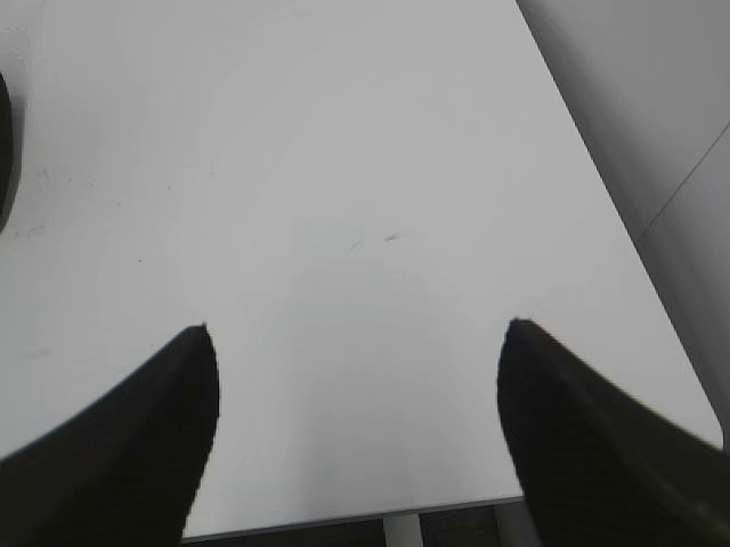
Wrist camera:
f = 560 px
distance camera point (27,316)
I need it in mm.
around 347 mm
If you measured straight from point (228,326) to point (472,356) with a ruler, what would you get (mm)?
around 146 mm
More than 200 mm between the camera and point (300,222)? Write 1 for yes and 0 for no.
1
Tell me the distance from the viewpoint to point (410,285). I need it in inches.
around 14 in
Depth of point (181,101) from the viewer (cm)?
around 44 cm
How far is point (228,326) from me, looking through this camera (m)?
around 0.34 m
